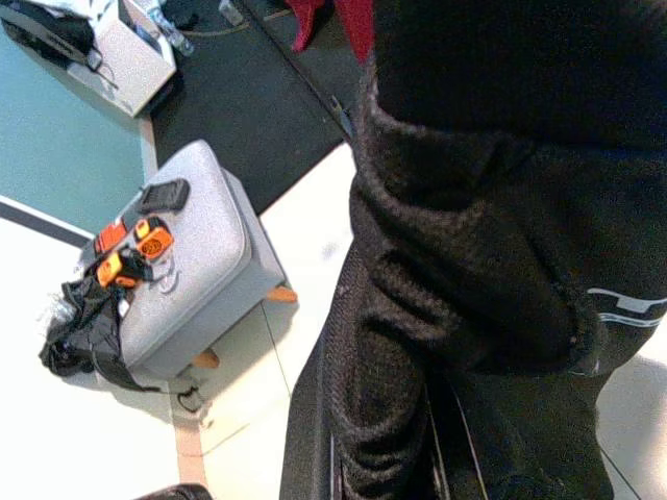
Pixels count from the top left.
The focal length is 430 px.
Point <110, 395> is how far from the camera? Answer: 42.9 in
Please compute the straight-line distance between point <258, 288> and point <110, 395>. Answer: 18.9 in
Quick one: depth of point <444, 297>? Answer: 2.5 in
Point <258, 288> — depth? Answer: 41.8 in
